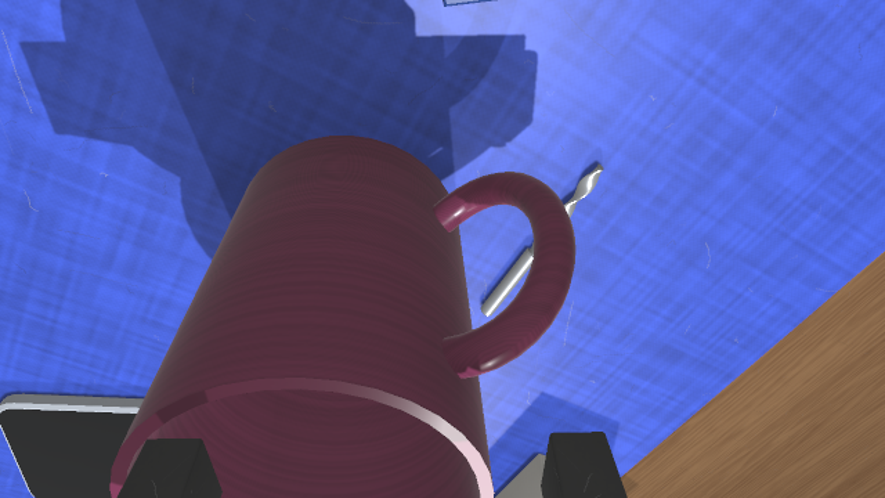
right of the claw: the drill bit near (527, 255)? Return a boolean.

true

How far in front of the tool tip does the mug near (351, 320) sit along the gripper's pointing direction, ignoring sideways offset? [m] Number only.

0.027

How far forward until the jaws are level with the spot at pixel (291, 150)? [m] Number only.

0.117

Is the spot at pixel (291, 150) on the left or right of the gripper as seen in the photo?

left

